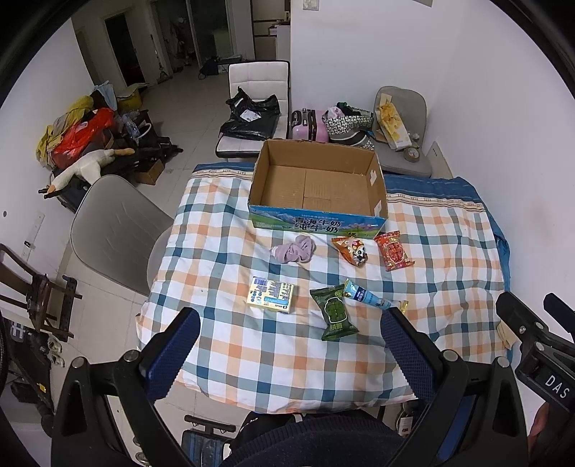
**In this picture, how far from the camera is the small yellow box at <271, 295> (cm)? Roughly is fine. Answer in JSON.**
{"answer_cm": 45}

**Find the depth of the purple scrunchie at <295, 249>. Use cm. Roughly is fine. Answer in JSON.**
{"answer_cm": 51}

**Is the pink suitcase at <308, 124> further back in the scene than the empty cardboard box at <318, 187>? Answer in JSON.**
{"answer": true}

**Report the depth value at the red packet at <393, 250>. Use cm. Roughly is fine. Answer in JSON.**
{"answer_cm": 53}

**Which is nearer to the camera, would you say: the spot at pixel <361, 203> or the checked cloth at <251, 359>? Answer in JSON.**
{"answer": "checked cloth at <251, 359>"}

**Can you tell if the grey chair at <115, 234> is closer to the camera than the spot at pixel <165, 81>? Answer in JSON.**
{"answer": true}

